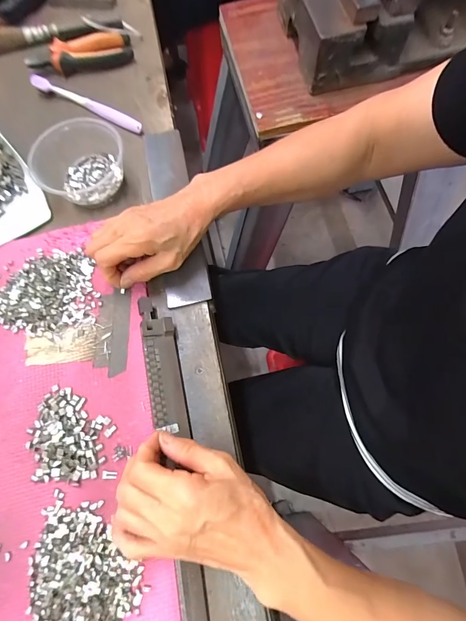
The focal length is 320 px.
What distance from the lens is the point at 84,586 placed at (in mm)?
261

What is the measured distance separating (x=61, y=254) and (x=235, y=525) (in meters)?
0.323

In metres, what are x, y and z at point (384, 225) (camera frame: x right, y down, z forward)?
(0.534, -0.301, 1.128)

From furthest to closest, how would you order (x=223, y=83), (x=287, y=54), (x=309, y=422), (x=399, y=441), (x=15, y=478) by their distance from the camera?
(x=223, y=83) > (x=287, y=54) > (x=309, y=422) > (x=399, y=441) > (x=15, y=478)

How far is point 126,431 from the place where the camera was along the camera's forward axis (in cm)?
30.8

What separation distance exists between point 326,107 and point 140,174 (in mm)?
299

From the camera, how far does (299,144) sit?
13.14 inches

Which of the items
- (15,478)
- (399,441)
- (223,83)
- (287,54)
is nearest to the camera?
(15,478)

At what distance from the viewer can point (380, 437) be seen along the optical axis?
373mm

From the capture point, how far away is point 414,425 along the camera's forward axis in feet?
0.984

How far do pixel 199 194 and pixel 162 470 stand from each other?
25.0 cm

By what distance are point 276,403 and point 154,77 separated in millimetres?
518

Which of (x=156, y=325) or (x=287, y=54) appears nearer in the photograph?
(x=156, y=325)

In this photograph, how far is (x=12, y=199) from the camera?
401 millimetres

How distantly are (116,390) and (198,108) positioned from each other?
123.5 centimetres

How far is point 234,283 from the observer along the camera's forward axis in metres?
0.498

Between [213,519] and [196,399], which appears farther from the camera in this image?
[196,399]

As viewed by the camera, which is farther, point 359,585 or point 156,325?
point 156,325

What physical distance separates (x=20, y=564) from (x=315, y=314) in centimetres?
41.6

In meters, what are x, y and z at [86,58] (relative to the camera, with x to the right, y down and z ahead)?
(-0.215, -0.370, 0.468)

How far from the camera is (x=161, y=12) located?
1.079m

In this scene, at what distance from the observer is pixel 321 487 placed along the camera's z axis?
1.545 ft

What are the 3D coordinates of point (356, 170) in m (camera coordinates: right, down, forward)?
(0.136, -0.156, 0.354)
